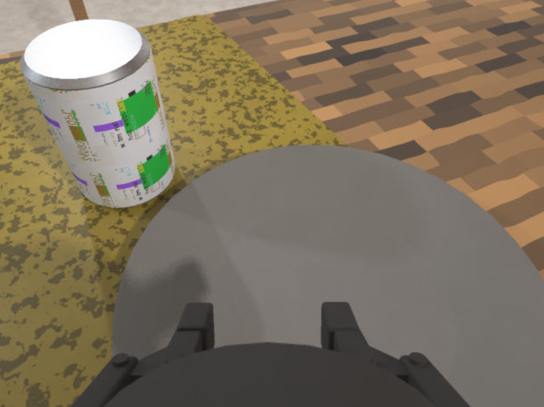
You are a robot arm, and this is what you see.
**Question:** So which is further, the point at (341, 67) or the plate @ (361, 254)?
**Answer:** the point at (341, 67)

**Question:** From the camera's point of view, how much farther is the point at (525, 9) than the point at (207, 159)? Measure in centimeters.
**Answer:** ~19.2 cm

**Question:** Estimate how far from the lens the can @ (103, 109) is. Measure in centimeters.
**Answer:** ~22.3 cm

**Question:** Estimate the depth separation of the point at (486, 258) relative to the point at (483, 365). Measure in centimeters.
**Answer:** ~3.9 cm

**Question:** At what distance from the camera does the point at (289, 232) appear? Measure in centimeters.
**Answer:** ~28.0 cm

